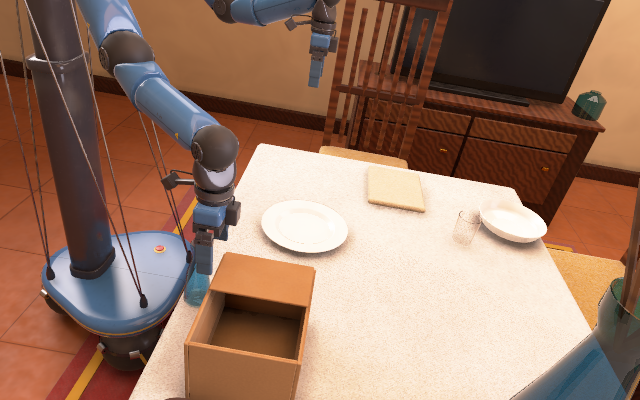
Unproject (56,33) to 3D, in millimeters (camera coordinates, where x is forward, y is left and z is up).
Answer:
(1198, 720, 455)

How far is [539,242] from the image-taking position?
1.44 meters

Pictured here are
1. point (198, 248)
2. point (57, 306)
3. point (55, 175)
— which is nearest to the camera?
point (198, 248)

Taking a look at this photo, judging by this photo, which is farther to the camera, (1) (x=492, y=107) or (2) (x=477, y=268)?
(1) (x=492, y=107)

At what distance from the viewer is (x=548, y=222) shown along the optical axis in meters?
2.96

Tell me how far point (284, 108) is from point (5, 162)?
2040 millimetres

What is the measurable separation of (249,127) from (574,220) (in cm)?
256.1

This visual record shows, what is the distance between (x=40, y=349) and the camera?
5.505ft

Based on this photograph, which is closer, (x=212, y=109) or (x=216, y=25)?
(x=216, y=25)

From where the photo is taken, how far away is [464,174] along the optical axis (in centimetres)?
280.7

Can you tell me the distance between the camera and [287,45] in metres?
3.51

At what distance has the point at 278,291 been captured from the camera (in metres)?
0.85

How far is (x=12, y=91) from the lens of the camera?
3.53 metres

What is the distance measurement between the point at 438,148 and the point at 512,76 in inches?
24.19

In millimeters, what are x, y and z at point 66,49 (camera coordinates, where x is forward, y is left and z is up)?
(1241, 717, 426)

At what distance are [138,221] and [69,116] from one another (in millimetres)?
1263

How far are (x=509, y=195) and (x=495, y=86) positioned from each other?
128.7 cm

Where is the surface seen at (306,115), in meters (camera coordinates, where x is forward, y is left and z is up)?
(3.711, 0.114, 0.715)

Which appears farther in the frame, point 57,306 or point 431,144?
point 431,144

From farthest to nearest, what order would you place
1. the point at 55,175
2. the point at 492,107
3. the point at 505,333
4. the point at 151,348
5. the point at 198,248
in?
the point at 492,107
the point at 151,348
the point at 55,175
the point at 505,333
the point at 198,248

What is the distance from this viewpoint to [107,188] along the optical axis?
2.62 meters

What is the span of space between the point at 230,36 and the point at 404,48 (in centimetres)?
193.7

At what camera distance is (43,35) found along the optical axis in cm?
119.2
